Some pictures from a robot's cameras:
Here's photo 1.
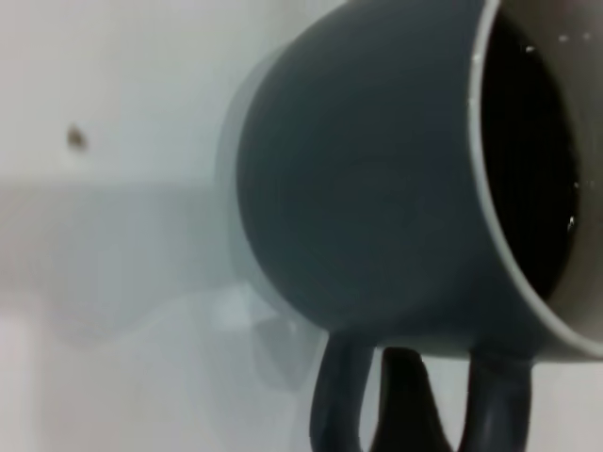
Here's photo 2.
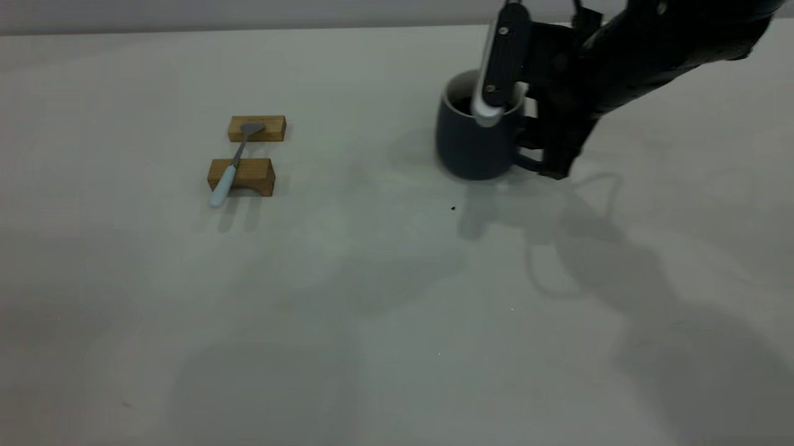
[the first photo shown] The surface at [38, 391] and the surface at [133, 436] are 1.1 inches apart.
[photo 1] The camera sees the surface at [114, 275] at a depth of 6.0 inches.
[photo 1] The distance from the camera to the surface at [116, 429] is 6.0 inches.
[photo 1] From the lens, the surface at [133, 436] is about 6.1 inches away.
